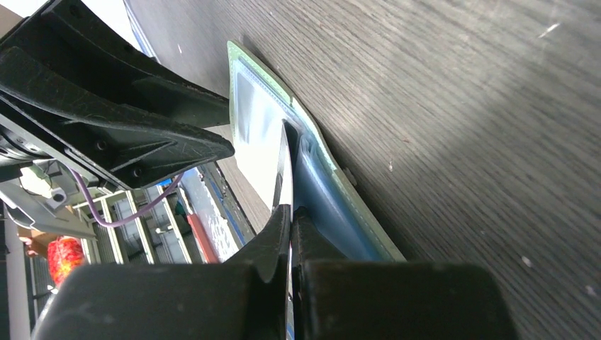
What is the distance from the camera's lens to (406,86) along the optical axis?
0.085m

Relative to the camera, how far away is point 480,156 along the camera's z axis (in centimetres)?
7.3

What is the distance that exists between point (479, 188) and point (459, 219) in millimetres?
13

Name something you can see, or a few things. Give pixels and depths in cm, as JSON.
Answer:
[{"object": "bluish pocket", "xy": [326, 198], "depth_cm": 12.3}]

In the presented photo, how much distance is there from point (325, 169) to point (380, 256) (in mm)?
39

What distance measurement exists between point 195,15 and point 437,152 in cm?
22.4

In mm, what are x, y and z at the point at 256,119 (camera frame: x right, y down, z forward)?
(-23, -31, 176)

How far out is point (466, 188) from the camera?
80 mm

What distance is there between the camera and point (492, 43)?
0.204ft

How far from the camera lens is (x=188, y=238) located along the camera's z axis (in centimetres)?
408.6

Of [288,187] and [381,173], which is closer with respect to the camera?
[381,173]

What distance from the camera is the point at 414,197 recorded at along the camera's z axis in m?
0.098

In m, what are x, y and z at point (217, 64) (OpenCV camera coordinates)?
(-0.060, -0.082, 0.229)

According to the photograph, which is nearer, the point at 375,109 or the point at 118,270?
the point at 118,270

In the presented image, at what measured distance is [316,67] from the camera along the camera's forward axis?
0.120 meters

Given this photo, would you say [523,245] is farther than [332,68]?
No

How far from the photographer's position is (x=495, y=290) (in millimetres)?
32

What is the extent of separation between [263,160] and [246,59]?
6.0 cm
